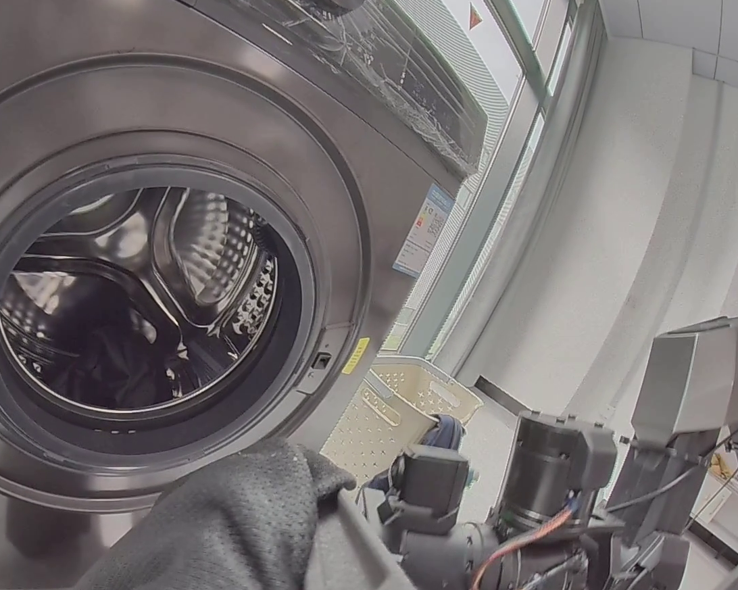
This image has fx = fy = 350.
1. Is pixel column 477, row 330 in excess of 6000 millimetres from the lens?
no
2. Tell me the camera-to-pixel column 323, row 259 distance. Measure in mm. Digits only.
355
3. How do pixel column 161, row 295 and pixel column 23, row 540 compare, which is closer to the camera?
pixel column 23, row 540
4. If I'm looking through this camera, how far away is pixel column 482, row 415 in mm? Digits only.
2096
